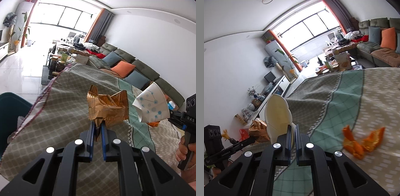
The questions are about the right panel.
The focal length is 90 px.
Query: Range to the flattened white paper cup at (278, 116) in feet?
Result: The flattened white paper cup at (278, 116) sits about 0.4 feet away.
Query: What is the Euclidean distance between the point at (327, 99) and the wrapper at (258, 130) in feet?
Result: Just about 0.7 feet.
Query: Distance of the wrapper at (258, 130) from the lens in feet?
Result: 0.7 feet.
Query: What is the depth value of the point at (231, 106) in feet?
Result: It's roughly 4.9 feet from the lens.
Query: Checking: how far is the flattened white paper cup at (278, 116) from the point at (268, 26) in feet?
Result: That's roughly 12.9 feet.
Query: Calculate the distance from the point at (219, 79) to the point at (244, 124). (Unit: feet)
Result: They're about 3.7 feet apart.
